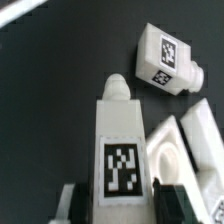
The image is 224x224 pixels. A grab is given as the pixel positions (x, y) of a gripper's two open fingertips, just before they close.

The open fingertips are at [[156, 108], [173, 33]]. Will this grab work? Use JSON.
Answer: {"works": true}

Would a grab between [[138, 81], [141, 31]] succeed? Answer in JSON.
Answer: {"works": true}

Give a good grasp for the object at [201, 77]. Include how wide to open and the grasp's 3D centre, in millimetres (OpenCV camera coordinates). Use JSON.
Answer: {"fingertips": [[161, 109], [168, 31]], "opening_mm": 71, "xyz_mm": [72, -33, 221]}

